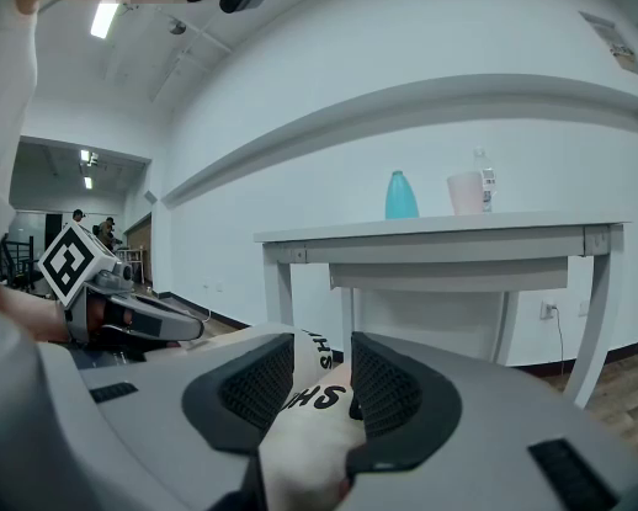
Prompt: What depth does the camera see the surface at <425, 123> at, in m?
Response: 0.755

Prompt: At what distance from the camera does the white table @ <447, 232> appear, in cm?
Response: 26.2

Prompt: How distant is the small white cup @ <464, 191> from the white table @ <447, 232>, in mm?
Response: 155

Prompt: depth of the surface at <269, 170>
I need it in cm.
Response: 128.7

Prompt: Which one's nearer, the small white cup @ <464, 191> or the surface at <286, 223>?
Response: small white cup @ <464, 191>

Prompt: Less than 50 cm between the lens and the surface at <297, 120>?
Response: No.

